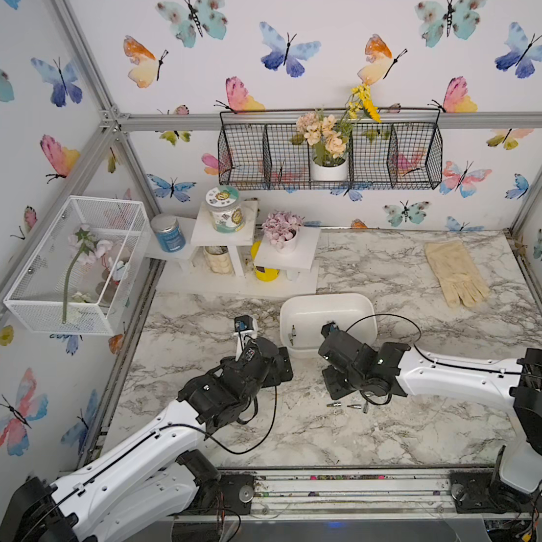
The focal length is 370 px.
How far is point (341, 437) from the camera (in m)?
0.827
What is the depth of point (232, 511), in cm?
73.3
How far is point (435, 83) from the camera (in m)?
0.916
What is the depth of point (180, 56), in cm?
86.0
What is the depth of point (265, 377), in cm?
63.4
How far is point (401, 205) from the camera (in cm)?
119.8
